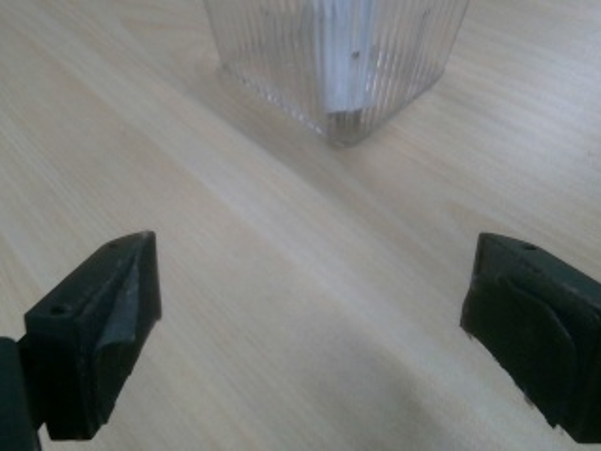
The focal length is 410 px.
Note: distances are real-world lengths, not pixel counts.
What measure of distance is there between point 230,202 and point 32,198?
0.10 meters

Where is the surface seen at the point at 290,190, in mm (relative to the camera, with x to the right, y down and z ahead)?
(-5, -16, 184)

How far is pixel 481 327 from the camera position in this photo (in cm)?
9.3

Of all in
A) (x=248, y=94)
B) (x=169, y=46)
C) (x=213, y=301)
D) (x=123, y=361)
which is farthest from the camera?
(x=169, y=46)

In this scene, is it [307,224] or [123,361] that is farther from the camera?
[307,224]

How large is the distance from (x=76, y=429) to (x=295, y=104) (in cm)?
16.7

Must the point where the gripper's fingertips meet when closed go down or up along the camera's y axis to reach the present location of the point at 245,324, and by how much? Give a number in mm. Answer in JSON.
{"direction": "down", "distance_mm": 30}

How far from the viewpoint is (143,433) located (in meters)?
0.13

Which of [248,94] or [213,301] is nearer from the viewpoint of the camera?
[213,301]

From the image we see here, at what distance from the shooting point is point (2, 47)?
0.843 feet

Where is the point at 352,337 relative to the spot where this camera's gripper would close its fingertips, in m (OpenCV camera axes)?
(0.017, 0.034, 0.035)

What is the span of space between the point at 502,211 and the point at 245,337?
0.12m

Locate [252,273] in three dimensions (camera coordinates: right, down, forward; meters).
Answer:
(-0.019, 0.019, 0.163)

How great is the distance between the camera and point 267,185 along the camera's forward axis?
0.611 ft

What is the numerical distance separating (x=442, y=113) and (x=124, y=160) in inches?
6.28

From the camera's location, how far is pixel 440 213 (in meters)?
0.18

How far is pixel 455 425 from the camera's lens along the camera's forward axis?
132mm

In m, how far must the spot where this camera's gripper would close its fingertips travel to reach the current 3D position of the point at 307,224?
0.06

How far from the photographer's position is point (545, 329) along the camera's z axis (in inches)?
2.99

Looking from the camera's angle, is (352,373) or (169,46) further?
(169,46)

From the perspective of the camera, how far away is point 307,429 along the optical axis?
0.434 ft

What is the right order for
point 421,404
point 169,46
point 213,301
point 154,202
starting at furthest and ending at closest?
1. point 169,46
2. point 154,202
3. point 213,301
4. point 421,404

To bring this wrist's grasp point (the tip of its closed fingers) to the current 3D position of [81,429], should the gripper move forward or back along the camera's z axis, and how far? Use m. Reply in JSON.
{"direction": "back", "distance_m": 0.047}

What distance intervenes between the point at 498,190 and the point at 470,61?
0.09 m

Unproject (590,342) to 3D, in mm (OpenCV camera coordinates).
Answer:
(46, 19, 68)

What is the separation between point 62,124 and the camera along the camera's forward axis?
214 mm
